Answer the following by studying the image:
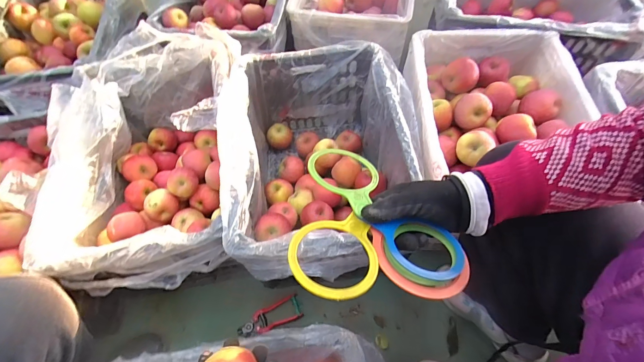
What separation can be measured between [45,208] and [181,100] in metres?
0.38

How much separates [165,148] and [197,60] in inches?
10.07

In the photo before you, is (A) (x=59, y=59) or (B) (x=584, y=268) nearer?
(B) (x=584, y=268)

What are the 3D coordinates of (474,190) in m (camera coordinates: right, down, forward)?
(0.168, 0.011, 0.343)

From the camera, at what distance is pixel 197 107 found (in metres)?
0.65

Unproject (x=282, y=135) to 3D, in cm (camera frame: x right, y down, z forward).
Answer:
(-11.4, -13.0, 88.8)

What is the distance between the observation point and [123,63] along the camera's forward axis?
714 mm

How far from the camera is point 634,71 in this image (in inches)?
26.85

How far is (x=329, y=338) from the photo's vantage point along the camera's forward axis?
1.454 feet

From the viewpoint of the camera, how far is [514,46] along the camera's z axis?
2.583 feet

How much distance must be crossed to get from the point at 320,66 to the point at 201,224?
459 mm

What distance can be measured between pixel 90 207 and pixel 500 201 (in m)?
0.72

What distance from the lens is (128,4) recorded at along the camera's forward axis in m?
0.93

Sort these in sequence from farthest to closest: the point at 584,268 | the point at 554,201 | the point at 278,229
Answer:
the point at 278,229, the point at 584,268, the point at 554,201

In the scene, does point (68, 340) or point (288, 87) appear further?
point (288, 87)

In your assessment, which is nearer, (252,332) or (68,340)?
(68,340)

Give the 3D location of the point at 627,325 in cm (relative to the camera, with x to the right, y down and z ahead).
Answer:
(21.8, 10.3, 22.2)

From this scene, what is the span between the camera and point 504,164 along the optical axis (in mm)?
357

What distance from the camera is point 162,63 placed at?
0.72 metres

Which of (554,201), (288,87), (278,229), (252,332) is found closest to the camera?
(554,201)

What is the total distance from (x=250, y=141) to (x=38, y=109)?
550 millimetres

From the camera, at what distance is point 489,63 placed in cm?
78.9

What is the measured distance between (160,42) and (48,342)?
64.2 cm
